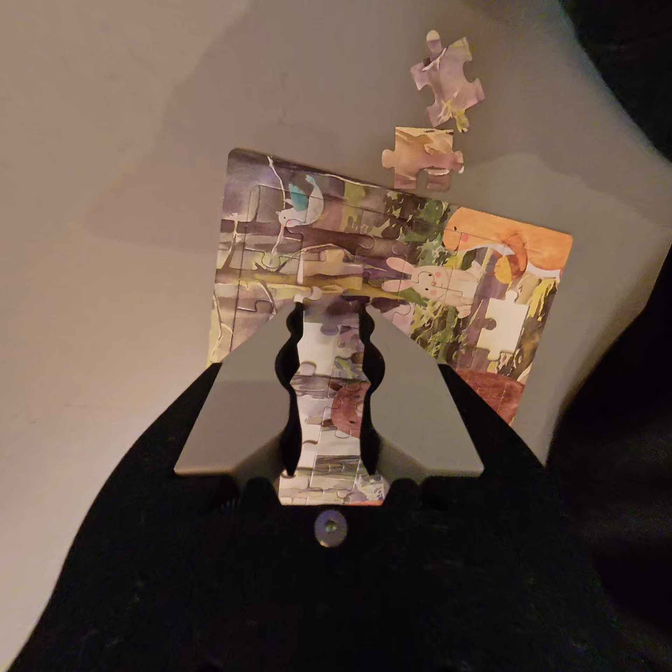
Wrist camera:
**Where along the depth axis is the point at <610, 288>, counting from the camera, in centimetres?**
19.7 cm

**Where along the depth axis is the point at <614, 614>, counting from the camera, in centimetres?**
17.3 cm

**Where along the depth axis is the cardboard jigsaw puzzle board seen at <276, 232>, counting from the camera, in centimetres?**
15.8 cm

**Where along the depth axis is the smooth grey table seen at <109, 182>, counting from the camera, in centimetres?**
14.2 cm

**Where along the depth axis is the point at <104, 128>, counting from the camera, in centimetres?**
13.7 cm

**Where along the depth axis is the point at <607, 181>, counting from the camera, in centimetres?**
17.9 cm

